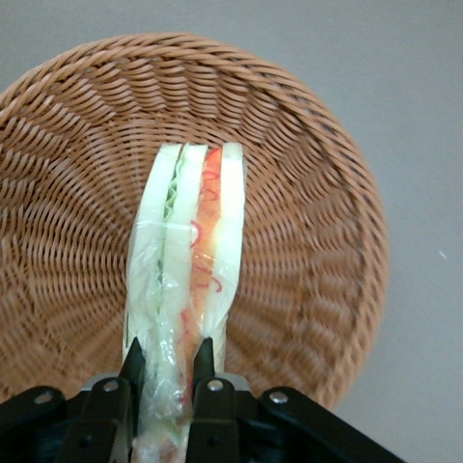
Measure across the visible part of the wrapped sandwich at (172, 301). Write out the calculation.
Actual size ≈ 4.3 cm
Opposite edges: (126, 298), (230, 306)
Apparent size = sqrt((230 - 126)^2 + (306 - 298)^2) = 104 px
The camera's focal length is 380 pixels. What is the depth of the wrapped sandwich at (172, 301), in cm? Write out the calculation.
Distance = focal length * actual size / apparent size = 380 * 4.3 / 104 = 15.7 cm
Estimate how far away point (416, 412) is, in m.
0.306
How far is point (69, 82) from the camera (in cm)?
22.8
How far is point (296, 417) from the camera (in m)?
0.100
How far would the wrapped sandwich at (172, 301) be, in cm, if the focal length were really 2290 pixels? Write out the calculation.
Distance = focal length * actual size / apparent size = 2290 * 4.3 / 104 = 94.7 cm
